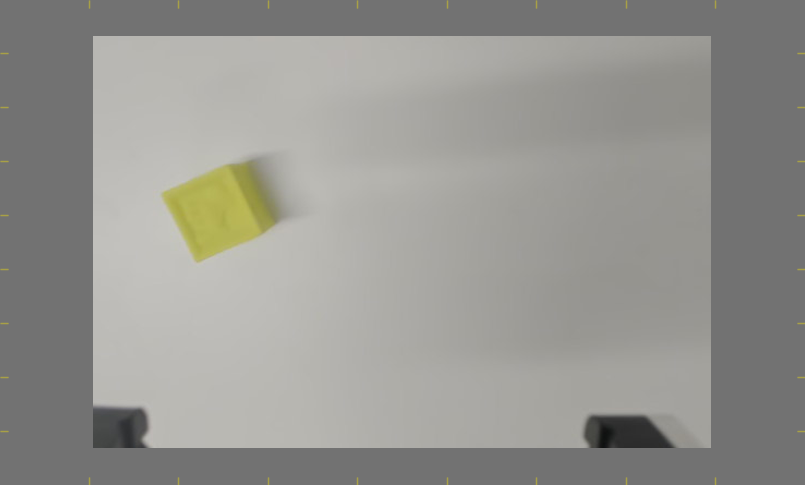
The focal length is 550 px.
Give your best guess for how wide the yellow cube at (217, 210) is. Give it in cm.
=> about 7.1cm
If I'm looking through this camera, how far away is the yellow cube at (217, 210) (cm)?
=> about 39.5cm
